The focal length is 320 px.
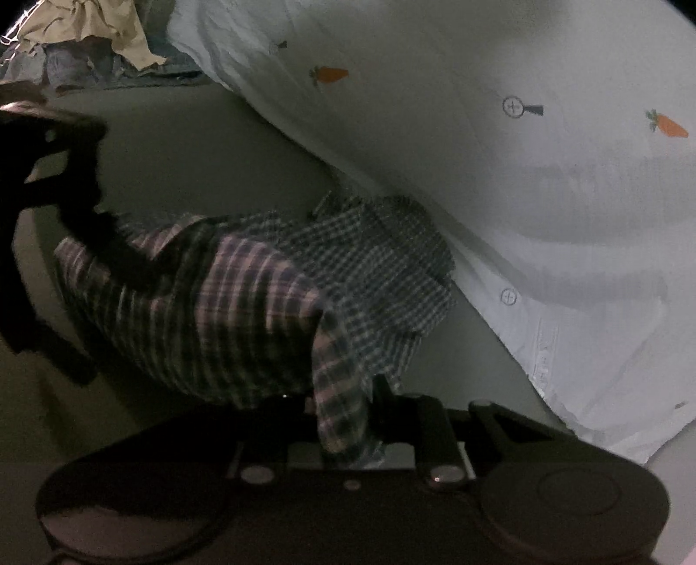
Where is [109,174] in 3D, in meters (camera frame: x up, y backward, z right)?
(0.130, -0.240, -0.250)

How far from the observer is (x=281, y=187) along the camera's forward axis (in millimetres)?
385

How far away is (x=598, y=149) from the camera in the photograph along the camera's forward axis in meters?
0.272

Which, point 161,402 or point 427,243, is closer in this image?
point 161,402

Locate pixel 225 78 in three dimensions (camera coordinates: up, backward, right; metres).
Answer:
(0.450, -0.497, -0.261)

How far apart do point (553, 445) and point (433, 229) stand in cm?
44.4

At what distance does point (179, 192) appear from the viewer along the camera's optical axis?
280 millimetres

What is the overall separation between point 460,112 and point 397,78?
4.11 inches

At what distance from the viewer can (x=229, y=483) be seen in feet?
0.169

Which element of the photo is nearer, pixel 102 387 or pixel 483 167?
pixel 102 387

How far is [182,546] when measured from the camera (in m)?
0.034

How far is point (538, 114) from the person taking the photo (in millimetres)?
300

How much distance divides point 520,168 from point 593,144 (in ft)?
0.352

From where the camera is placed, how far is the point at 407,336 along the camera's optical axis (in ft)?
1.085

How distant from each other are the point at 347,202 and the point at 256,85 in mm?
322

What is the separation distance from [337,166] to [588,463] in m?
0.527

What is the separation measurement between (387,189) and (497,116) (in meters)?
0.208

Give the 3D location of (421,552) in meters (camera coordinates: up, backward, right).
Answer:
(-0.038, -0.038, 0.010)

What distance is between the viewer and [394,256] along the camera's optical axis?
40.8 centimetres

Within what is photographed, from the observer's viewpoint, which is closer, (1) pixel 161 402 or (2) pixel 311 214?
(1) pixel 161 402

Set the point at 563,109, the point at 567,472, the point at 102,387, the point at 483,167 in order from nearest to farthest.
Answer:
the point at 567,472 → the point at 102,387 → the point at 563,109 → the point at 483,167

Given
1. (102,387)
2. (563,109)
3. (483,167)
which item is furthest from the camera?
(483,167)

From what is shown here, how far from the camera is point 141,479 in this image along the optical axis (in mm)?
47
